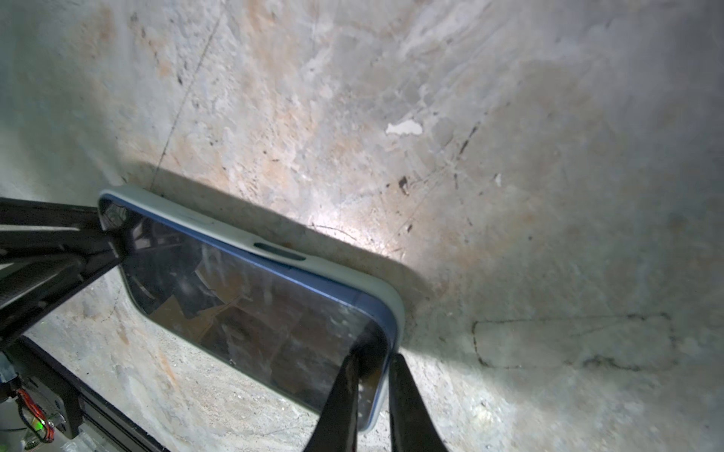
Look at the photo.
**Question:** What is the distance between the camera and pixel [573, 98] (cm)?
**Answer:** 6.5

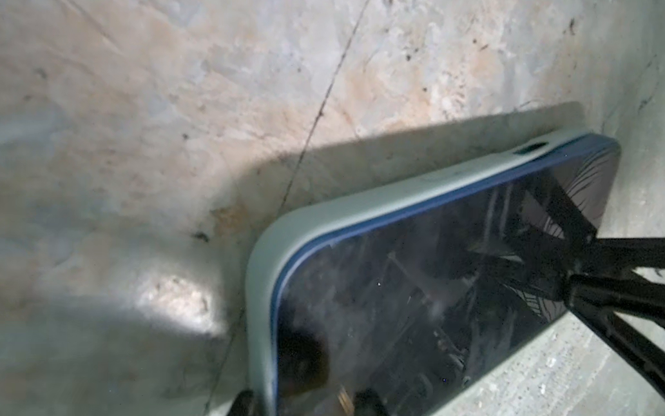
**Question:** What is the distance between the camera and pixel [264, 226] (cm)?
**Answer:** 9.8

